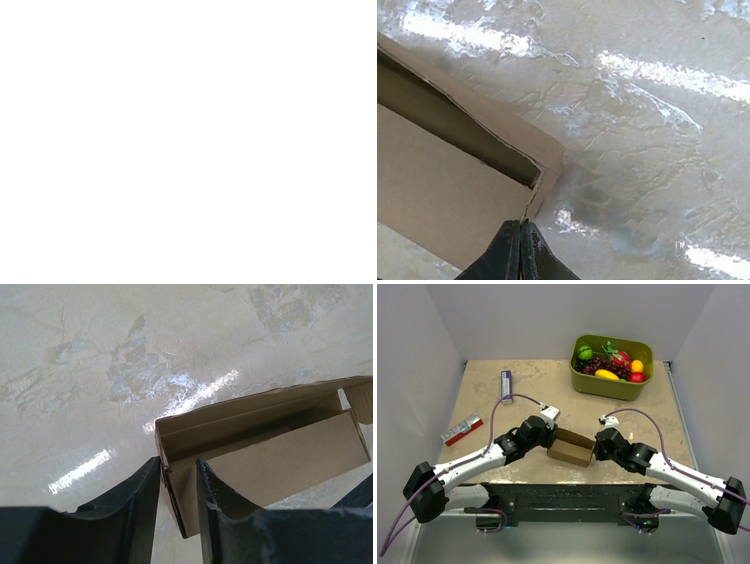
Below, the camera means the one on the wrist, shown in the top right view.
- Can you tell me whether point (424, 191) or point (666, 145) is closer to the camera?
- Between point (424, 191) and point (666, 145), the lens is nearest to point (424, 191).
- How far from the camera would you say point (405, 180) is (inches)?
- In camera coordinates, point (405, 180) has a depth of 6.8 in.
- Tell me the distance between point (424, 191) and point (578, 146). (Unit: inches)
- Measured point to point, point (424, 191) and point (578, 146) are 4.4 in apart.
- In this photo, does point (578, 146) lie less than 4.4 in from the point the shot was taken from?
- no
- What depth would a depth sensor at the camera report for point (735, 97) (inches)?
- Along the camera's viewing axis, point (735, 97) is 9.6 in out.
